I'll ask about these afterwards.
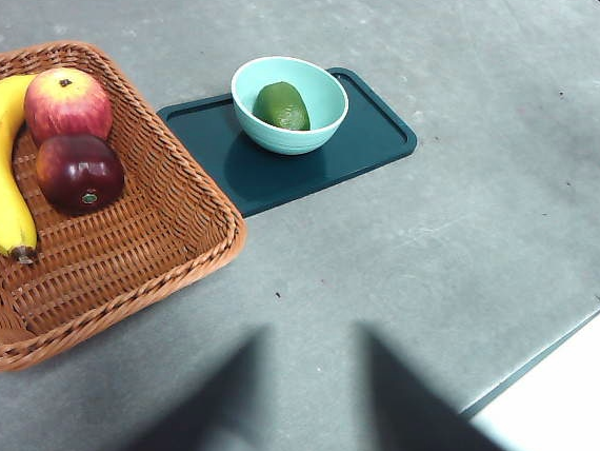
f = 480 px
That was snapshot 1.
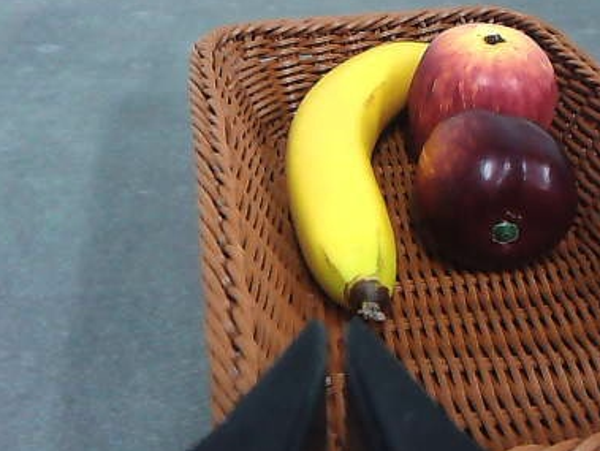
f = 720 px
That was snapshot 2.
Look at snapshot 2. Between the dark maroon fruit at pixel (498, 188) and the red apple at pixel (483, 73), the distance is 0.069 metres.
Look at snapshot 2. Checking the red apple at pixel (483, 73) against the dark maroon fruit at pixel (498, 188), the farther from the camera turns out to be the red apple.
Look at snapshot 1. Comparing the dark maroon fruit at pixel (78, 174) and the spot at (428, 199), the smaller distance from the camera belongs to the dark maroon fruit at pixel (78, 174).
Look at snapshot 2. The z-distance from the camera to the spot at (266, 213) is 0.298 metres.
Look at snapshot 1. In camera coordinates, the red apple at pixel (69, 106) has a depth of 0.397 metres.
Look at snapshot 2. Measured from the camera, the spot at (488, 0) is 0.581 metres away.
